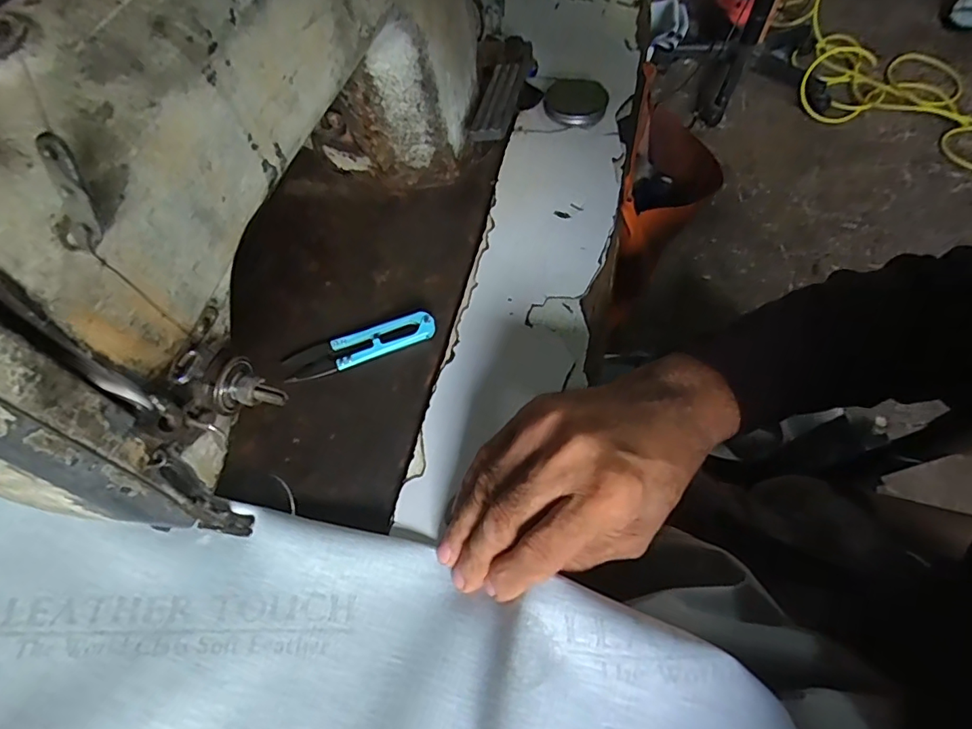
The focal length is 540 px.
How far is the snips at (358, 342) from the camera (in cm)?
36.1
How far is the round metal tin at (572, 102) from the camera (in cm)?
47.1
